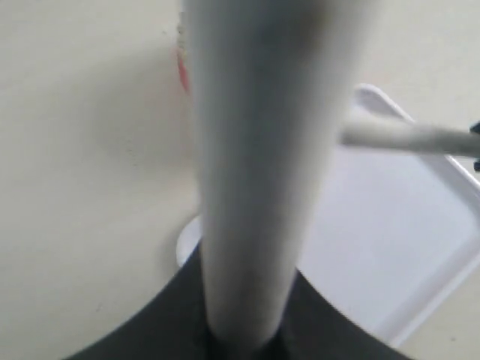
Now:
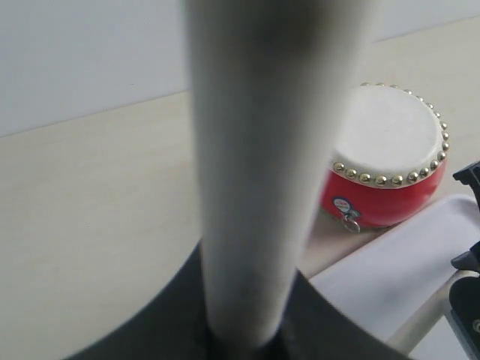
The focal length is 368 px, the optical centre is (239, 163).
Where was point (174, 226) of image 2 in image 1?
[56, 166]
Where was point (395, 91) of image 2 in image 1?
out of view
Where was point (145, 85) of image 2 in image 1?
out of view
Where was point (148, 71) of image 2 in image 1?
out of view
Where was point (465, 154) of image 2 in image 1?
[370, 32]
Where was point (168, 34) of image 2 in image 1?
out of view
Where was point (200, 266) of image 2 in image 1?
on the gripper
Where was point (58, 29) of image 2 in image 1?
out of view
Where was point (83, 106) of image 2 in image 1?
out of view
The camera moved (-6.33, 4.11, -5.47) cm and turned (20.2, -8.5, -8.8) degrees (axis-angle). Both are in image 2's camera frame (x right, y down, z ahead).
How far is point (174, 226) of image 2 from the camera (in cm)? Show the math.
In image 1: (56, 166)
Lens distortion: small
With the camera's turn undone = (56, 166) rotated by (-20.2, 8.5, 8.8) degrees = (104, 272)
Shift in x = 104 - 174 = -70 px
Pixels from centre = 104 - 239 = -135 px
Depth = (focal length × move right - pixels from centre × move ahead) / shift = (368 × (-6.33) - (-135) × (-5.47)) / (-70) = (-2329.44 - 738.45) / (-70) = -3067.89 / (-70) = 43.8 cm
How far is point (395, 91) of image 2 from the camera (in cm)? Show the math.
In image 1: out of view, so can't triangulate
Estimated depth ≈ 38.8 cm
